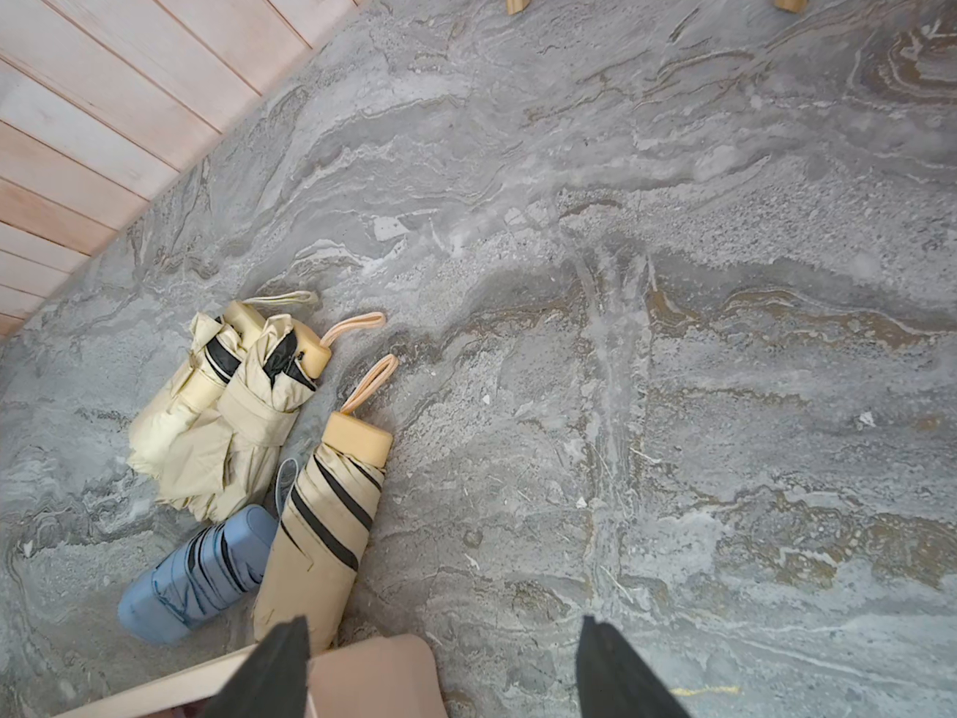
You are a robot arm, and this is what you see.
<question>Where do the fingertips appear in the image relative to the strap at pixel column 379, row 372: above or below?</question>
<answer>below</answer>
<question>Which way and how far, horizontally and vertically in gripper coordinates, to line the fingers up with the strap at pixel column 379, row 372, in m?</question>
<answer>left 0.06m / down 0.09m</answer>
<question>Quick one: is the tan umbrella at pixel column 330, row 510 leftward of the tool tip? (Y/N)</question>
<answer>Y</answer>
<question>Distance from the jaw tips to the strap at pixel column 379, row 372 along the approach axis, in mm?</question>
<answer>about 278mm</answer>
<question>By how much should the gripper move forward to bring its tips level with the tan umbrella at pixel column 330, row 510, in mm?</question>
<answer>about 202mm</answer>
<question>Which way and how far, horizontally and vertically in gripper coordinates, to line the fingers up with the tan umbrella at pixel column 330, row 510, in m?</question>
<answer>left 0.08m / down 0.15m</answer>
